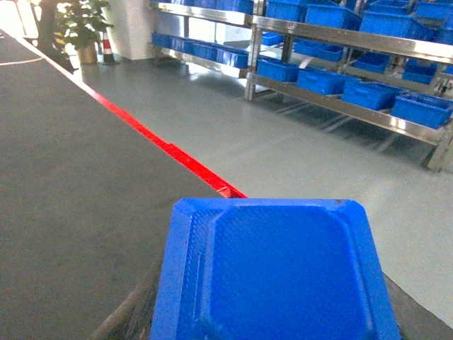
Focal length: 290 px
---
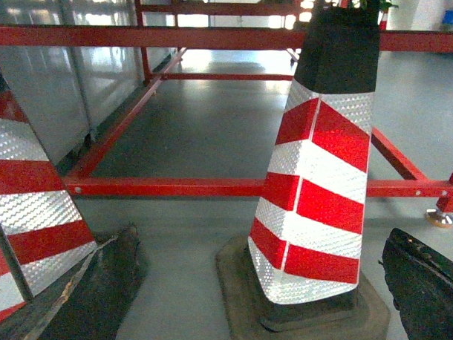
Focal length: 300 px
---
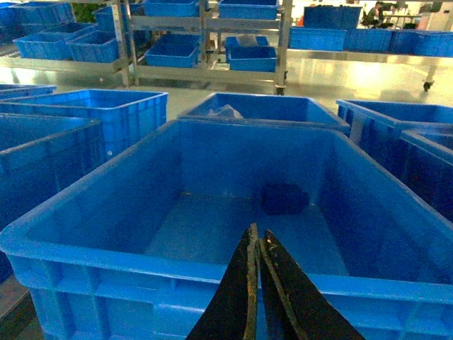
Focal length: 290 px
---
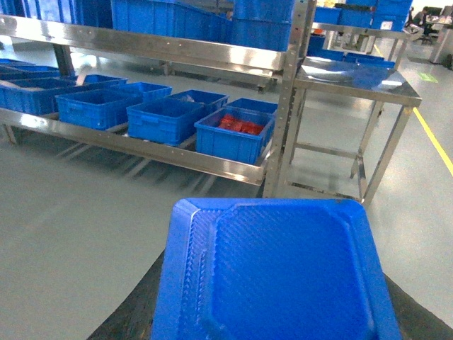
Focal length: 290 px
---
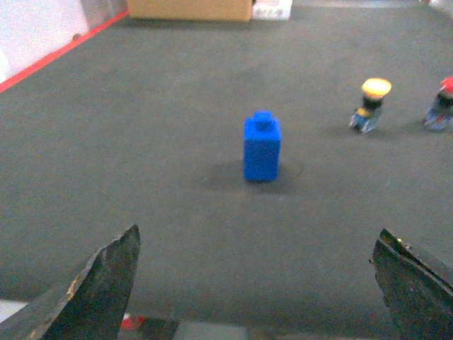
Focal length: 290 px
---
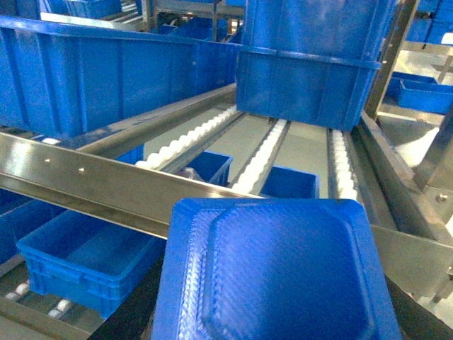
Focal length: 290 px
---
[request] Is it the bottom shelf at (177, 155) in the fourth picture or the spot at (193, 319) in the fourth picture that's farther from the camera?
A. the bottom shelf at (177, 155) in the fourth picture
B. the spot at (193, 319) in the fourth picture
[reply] A. the bottom shelf at (177, 155) in the fourth picture
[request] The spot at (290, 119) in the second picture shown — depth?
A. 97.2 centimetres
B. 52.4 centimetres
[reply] B. 52.4 centimetres
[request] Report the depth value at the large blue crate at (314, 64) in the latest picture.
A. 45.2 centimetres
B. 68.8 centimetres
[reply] B. 68.8 centimetres
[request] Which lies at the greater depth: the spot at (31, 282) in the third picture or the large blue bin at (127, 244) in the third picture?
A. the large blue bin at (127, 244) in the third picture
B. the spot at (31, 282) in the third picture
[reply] A. the large blue bin at (127, 244) in the third picture
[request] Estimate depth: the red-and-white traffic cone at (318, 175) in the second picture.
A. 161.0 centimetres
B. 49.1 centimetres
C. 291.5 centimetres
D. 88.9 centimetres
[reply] B. 49.1 centimetres
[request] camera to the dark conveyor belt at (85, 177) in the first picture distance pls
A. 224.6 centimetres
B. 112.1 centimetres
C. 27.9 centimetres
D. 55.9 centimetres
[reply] D. 55.9 centimetres
